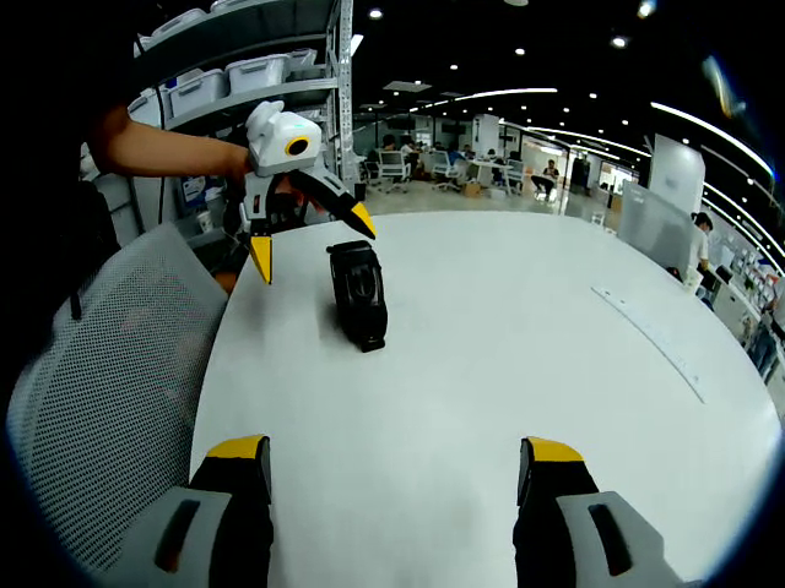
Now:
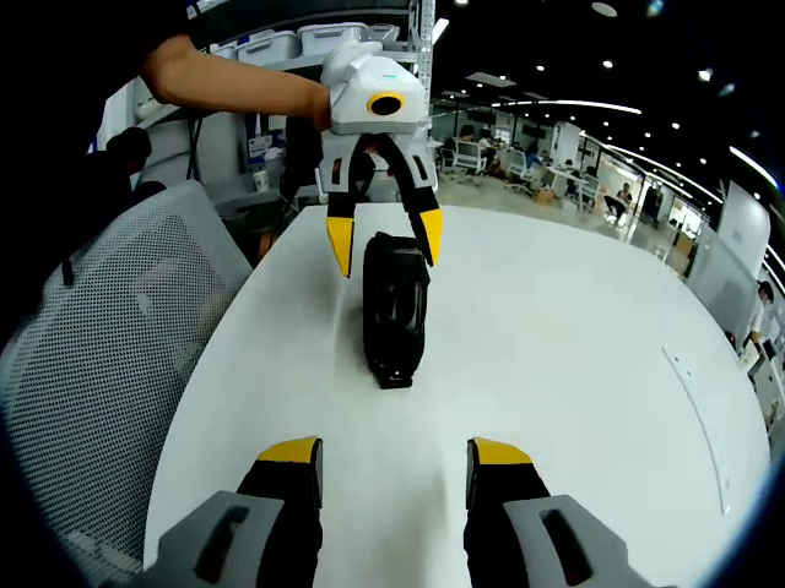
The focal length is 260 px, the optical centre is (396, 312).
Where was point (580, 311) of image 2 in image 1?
[509, 274]
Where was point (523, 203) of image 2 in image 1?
[452, 200]
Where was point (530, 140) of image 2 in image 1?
[451, 137]
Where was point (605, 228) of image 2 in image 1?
[536, 206]
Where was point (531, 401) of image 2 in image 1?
[479, 340]
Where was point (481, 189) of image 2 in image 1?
[409, 194]
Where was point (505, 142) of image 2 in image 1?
[427, 144]
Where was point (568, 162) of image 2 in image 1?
[491, 151]
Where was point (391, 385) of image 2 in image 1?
[370, 347]
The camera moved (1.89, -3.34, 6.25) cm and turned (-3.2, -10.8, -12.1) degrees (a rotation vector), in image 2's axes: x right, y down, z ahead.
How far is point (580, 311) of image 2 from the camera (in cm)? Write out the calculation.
In image 1: (509, 274)
Lens distortion: too large to triangulate
Estimated depth ≈ 27.3 cm
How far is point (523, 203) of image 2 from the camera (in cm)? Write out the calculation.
In image 1: (452, 200)
Lens distortion: too large to triangulate
Estimated depth ≈ 339.0 cm
